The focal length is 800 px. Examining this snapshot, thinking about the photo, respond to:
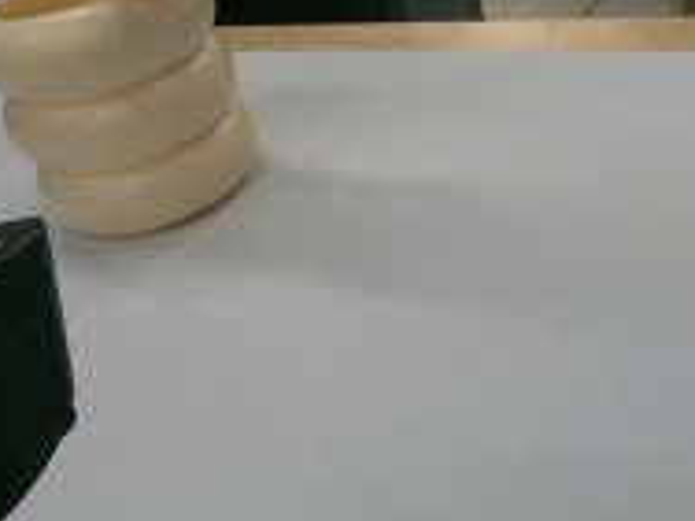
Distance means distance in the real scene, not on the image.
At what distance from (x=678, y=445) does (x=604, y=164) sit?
0.508ft

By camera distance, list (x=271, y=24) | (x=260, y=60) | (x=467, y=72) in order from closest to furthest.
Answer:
(x=467, y=72), (x=260, y=60), (x=271, y=24)

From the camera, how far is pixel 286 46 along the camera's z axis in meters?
0.596

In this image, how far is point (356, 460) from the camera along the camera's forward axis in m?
0.226

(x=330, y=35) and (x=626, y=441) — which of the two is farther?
(x=330, y=35)

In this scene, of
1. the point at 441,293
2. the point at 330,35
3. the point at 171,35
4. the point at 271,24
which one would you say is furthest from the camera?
the point at 271,24

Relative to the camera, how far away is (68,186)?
0.359m

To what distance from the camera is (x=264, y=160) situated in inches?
15.89

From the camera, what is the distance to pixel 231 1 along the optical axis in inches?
57.73

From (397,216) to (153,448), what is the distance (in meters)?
0.136

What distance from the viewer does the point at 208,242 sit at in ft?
1.145

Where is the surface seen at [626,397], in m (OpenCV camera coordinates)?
(0.078, 0.038, 0.219)

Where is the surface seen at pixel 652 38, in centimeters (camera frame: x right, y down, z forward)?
(18.2, -13.2, 46.6)

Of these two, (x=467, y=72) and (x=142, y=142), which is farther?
(x=467, y=72)

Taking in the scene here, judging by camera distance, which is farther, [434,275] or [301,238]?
[301,238]

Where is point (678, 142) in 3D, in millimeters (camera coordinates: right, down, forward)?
(139, -50, 327)

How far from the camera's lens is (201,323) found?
0.300 meters

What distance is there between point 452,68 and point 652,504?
31.0cm

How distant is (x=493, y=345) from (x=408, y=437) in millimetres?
44

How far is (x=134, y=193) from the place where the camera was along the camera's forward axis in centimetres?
35.2

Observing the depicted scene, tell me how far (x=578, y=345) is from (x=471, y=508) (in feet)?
0.217

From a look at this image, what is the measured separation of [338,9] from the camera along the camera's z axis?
1682 mm

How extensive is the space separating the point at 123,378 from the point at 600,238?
175mm
